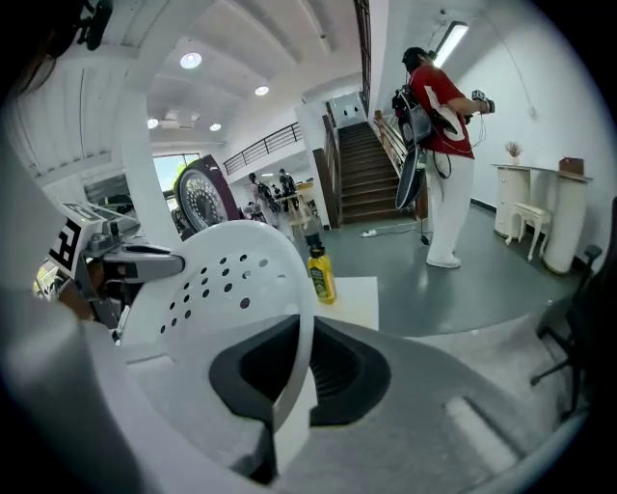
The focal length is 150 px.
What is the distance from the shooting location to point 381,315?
0.826 meters

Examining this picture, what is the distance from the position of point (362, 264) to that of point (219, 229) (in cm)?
140.7

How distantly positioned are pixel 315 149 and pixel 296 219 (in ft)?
3.868

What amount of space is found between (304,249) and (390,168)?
253.4 centimetres

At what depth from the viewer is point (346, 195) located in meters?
2.662

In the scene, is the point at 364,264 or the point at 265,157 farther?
the point at 265,157

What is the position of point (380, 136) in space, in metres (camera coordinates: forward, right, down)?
(3.094, 1.996, -2.814)

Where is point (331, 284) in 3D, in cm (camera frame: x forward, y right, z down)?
(36.0, 6.7, 10.6)

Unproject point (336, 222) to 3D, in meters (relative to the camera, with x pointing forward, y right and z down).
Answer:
(2.351, 0.527, -0.336)

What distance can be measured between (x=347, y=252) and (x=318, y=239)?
1428 millimetres

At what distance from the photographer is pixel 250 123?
4903 millimetres

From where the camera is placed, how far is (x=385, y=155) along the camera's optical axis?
286.3 cm

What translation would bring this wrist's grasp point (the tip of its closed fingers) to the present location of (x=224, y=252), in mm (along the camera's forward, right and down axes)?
(60, -93, -41)

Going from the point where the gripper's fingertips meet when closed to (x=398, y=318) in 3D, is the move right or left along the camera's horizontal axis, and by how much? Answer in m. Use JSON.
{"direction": "right", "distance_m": 0.592}

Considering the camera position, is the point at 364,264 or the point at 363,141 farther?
the point at 363,141

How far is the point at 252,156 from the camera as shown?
18.637 feet

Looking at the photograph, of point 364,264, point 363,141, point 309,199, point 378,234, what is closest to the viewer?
point 364,264

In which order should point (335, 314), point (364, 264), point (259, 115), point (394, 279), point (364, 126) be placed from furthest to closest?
point (259, 115)
point (364, 126)
point (364, 264)
point (394, 279)
point (335, 314)

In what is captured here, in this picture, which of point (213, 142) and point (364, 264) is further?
point (213, 142)

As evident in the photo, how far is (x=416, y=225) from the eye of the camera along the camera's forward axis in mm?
1671

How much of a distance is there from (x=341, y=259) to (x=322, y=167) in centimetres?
140.6

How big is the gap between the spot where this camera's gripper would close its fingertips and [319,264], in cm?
23.4

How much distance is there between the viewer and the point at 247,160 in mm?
5796

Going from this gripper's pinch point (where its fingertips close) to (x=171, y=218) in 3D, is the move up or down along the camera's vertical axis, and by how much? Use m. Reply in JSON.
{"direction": "up", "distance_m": 0.271}

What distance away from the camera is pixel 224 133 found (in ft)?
17.239

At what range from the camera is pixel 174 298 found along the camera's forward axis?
0.151 metres

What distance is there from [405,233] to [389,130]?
98.01 inches
